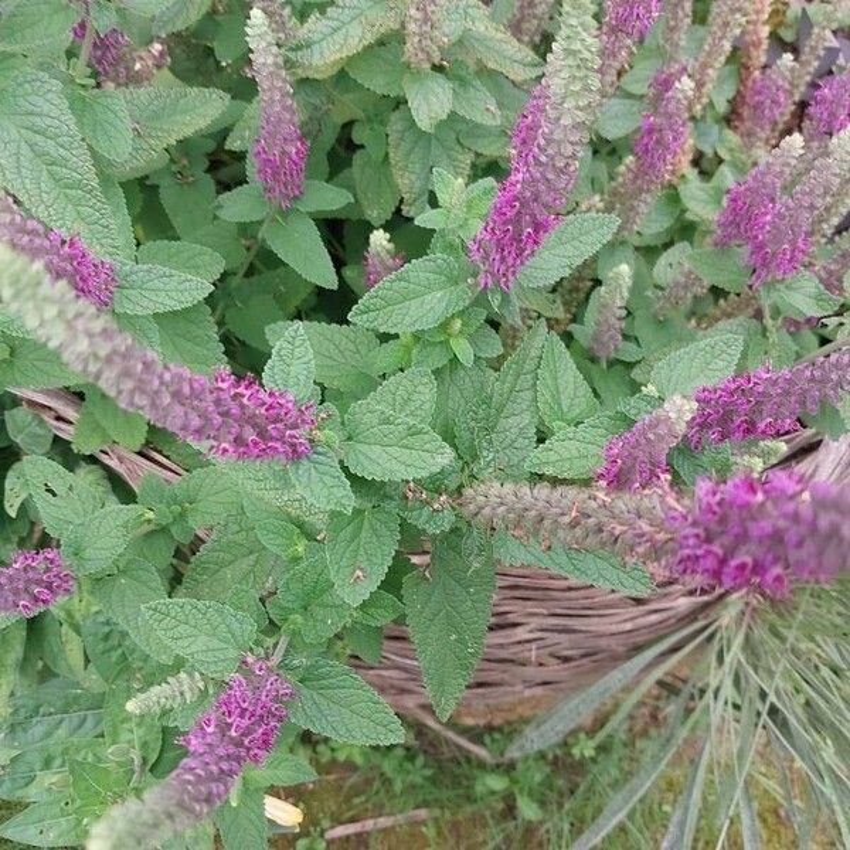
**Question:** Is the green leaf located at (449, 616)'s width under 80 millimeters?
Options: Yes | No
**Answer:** Yes

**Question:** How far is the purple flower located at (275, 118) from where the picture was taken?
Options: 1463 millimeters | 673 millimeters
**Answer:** 673 millimeters

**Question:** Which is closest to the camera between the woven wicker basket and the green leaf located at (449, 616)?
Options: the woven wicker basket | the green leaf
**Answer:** the green leaf

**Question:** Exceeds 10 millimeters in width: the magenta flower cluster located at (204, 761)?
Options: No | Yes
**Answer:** Yes

